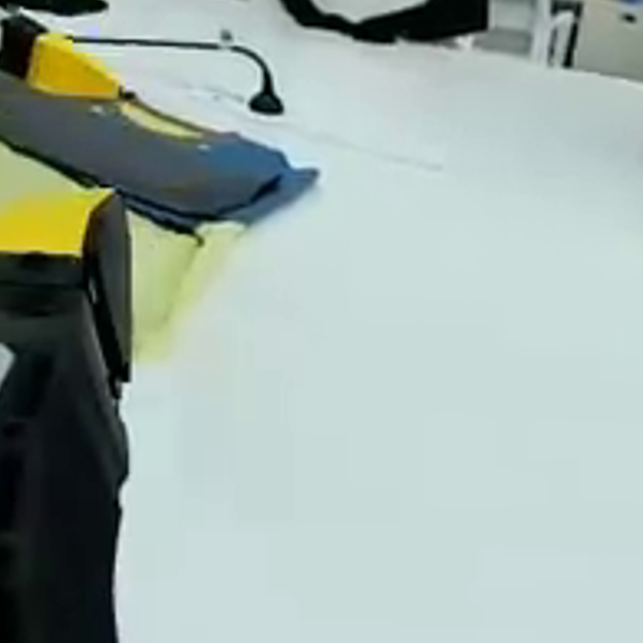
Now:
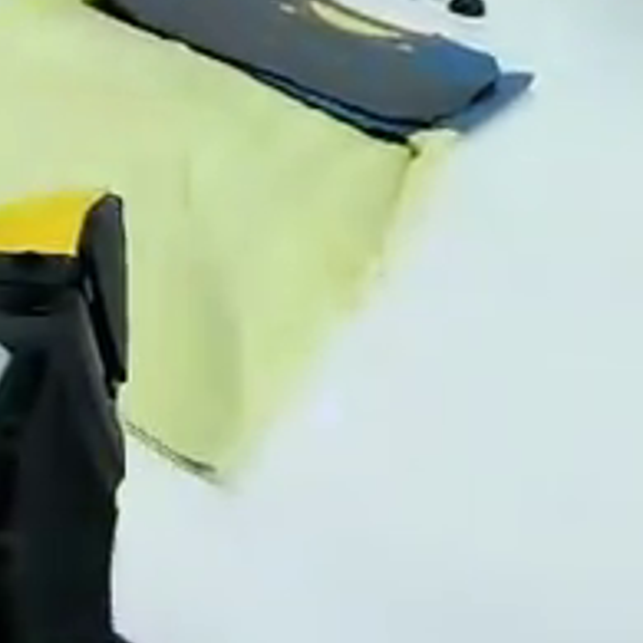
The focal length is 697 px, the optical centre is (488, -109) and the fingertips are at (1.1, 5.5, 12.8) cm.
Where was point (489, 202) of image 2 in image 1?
[269, 294]
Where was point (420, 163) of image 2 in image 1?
[204, 254]
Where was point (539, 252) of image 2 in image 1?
[307, 332]
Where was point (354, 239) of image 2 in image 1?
[142, 320]
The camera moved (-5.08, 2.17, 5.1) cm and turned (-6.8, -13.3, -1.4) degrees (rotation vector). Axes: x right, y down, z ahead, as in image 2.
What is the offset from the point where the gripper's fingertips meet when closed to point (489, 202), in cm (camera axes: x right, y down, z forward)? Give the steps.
Match in image 1: (269, 294)
Lens distortion: too large to triangulate
Estimated depth: about 34.4 cm
Right of the camera: about 0.1 cm
Down from the camera: about 16.6 cm
Offset = (right, down, depth) - fingertips = (0.1, 16.6, 34.4) - (1.1, 5.5, 12.8) = (-1.0, 11.1, 21.6) cm
Between the fingers? no
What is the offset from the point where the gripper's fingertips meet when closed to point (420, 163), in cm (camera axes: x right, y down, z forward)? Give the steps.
Match in image 1: (204, 254)
Lens distortion: too large to triangulate
Estimated depth: about 35.5 cm
Right of the camera: about -3.7 cm
Down from the camera: about 14.7 cm
Offset = (right, down, depth) - fingertips = (-3.7, 14.7, 35.5) - (1.1, 5.5, 12.8) = (-4.8, 9.2, 22.7) cm
Between the fingers? no
